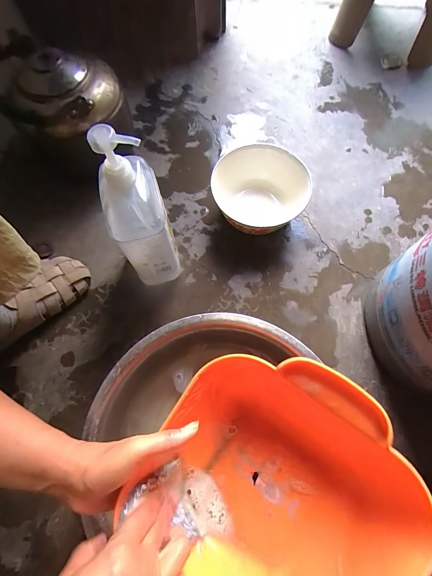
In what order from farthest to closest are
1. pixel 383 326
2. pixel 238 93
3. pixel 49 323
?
pixel 238 93, pixel 49 323, pixel 383 326

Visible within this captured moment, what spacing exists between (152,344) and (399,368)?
37.1 cm

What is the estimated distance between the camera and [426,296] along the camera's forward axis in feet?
1.155

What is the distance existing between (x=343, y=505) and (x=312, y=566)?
6.8 centimetres

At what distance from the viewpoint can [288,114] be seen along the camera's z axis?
67.1cm

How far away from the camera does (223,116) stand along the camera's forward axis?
67.7 cm

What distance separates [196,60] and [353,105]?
41.5cm

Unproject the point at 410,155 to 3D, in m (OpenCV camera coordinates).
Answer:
(0.438, -0.297, 0.642)

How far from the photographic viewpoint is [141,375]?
1.432ft

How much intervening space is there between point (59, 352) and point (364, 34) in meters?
1.041

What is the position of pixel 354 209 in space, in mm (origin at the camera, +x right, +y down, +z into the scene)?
(287, -162, 592)

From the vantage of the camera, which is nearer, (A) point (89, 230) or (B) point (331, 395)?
(B) point (331, 395)

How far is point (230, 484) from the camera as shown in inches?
12.75

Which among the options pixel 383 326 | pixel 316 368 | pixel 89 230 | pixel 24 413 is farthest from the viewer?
pixel 89 230

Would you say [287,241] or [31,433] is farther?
[287,241]

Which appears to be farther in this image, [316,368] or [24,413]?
[24,413]

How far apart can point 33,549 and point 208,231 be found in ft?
1.893

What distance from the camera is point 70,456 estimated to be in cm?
25.9

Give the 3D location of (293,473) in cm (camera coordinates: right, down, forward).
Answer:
(8.4, 20.2, 31.1)

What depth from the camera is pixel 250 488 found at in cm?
31.8

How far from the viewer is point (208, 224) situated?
0.586m

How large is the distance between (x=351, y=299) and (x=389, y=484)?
325 millimetres

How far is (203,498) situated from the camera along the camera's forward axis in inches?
12.69
